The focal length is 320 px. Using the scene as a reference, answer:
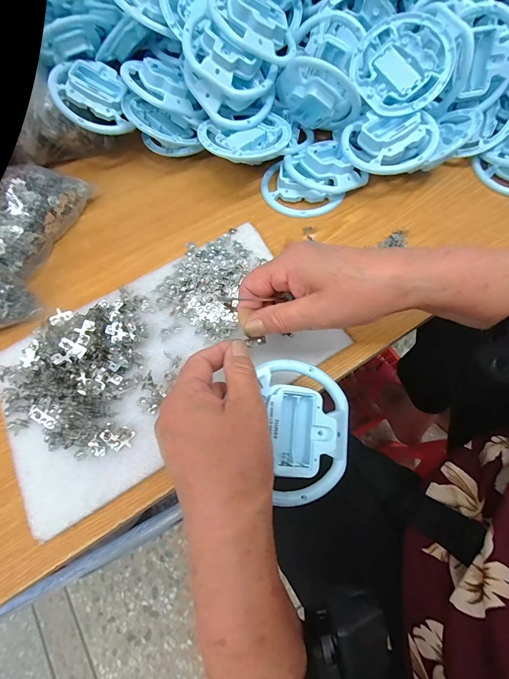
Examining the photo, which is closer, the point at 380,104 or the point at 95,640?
the point at 380,104

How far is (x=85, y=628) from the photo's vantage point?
86.4 cm

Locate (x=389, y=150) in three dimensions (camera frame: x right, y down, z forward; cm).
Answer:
(15.1, -21.1, 35.5)

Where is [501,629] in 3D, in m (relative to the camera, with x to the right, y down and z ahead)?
(0.143, 0.167, 0.183)

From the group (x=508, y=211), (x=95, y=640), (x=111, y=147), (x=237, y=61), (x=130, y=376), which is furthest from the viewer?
(x=95, y=640)

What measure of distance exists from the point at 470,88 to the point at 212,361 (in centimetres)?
45.0

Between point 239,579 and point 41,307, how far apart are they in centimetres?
32.3

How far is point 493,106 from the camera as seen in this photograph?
39.6 centimetres

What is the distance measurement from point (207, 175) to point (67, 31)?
0.739 ft

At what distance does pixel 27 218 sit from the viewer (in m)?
0.350

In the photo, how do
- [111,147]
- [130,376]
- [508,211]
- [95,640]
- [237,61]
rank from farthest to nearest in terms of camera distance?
[95,640] → [111,147] → [508,211] → [237,61] → [130,376]

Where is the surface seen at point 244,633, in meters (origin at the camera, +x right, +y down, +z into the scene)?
(-0.005, 0.141, 0.152)

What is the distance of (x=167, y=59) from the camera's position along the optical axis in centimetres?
41.9

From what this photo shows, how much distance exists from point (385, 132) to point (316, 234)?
13.6 cm

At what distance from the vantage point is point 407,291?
0.215 metres

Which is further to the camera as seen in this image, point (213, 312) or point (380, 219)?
point (380, 219)

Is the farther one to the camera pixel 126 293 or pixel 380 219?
pixel 380 219

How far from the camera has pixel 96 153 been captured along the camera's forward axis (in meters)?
0.456

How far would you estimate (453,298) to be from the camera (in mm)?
217

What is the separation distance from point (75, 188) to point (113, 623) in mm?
1082

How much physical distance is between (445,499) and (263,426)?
0.221 metres

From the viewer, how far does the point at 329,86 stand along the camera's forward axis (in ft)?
1.156

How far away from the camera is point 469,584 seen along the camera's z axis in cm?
22.1
